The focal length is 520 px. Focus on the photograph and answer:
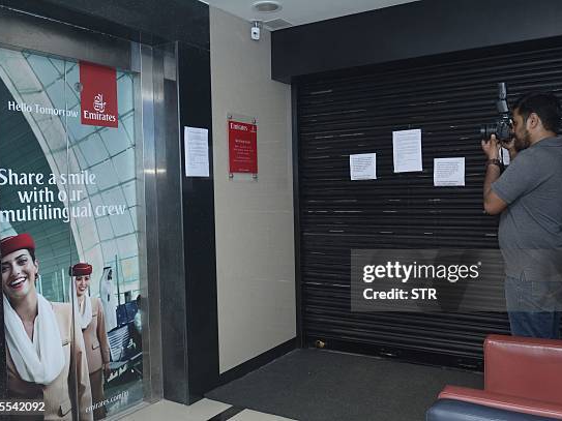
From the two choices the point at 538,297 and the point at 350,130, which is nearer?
the point at 538,297

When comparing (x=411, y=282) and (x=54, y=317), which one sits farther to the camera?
(x=411, y=282)

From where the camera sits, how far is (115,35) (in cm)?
297

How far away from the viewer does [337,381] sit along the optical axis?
3.48 metres

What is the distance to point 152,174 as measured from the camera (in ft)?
10.6

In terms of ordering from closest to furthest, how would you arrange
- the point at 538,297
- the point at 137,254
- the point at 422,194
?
the point at 538,297 → the point at 137,254 → the point at 422,194

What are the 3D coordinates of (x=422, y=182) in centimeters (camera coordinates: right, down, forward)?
(103, -20, 375)

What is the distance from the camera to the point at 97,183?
9.62ft

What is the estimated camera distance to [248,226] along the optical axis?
147 inches

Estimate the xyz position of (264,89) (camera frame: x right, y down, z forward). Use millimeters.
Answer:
(-123, -903, 3891)

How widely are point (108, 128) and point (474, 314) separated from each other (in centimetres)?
269

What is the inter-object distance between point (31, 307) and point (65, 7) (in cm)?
146

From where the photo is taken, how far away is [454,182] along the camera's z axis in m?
3.62

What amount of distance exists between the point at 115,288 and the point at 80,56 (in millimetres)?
1298

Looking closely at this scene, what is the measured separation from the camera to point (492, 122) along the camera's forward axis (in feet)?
11.4

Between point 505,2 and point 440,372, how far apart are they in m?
2.44

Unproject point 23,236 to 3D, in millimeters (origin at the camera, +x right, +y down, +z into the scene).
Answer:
(-1247, 125, 2553)

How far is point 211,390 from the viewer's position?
3.34m

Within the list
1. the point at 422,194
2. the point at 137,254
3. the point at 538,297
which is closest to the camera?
the point at 538,297

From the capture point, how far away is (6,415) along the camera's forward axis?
222cm

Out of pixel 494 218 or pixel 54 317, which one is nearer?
pixel 54 317

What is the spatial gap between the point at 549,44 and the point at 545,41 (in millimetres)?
112

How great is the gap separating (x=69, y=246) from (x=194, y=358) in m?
1.02
